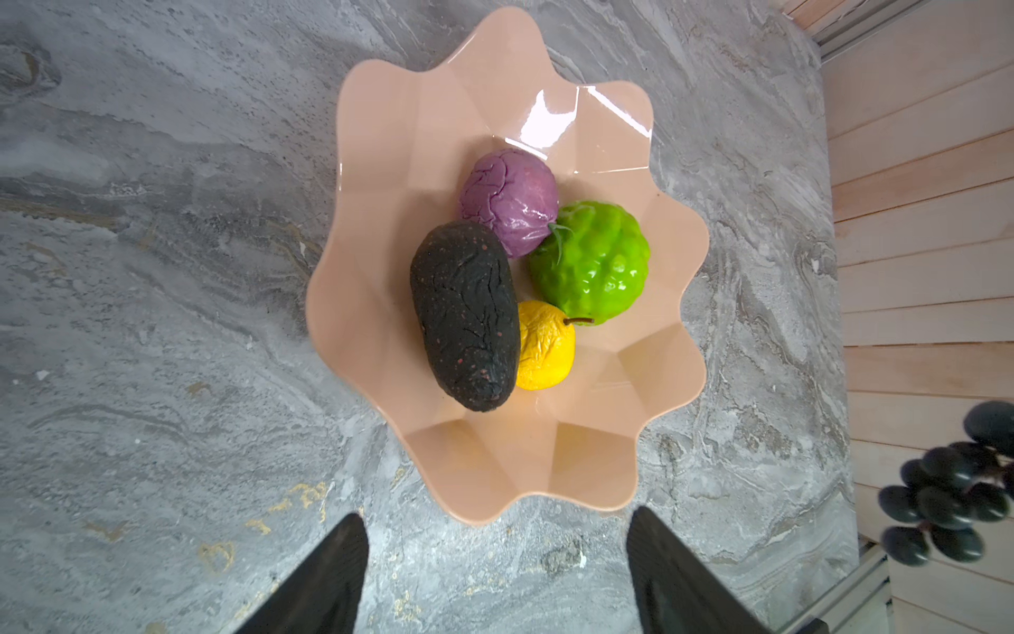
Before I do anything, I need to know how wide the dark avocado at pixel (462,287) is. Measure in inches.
About 1.8 in

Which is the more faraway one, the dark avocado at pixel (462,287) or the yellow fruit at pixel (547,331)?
The yellow fruit

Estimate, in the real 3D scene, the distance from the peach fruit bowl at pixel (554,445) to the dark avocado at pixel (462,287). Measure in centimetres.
About 11.3 cm

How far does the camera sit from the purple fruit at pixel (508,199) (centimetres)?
About 19.1 cm

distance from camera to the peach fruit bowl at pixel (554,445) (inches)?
About 8.6 in

